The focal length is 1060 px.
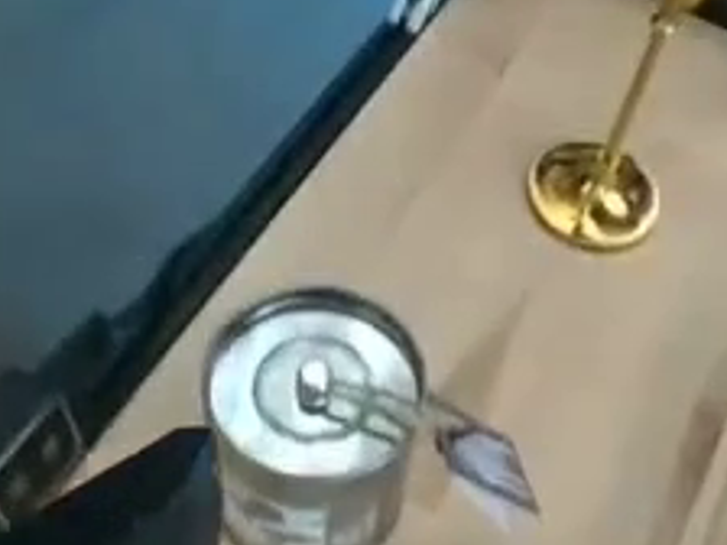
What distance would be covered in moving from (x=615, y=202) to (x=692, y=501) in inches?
6.11

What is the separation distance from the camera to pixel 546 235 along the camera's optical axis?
0.51 metres

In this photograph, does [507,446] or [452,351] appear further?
[452,351]

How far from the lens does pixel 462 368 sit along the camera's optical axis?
1.529ft

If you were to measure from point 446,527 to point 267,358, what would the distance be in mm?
115

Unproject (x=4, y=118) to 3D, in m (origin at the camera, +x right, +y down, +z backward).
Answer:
(-0.537, -0.232, -1.613)

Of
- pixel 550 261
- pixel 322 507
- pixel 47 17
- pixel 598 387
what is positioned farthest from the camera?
pixel 47 17

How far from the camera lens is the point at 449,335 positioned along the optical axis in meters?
0.47

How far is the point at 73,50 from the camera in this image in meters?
1.70

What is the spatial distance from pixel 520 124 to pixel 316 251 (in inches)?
5.40

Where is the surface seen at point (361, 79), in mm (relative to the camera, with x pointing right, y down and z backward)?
(0, -102, -560)

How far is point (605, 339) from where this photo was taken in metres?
0.48

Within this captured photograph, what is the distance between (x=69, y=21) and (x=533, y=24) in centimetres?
130.9

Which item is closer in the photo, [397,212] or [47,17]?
[397,212]

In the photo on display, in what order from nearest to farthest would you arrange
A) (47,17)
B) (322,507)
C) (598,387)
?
(322,507)
(598,387)
(47,17)

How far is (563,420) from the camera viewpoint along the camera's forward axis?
45.5 cm

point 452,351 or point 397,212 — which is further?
point 397,212

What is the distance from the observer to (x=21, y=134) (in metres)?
1.60

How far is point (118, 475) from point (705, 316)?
44.0cm

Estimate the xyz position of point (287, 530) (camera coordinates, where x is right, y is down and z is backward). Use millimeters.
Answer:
(-26, 92, -373)

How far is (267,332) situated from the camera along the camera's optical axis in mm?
369

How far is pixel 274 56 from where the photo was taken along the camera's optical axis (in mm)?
1726

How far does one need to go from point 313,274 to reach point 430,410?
0.482 feet
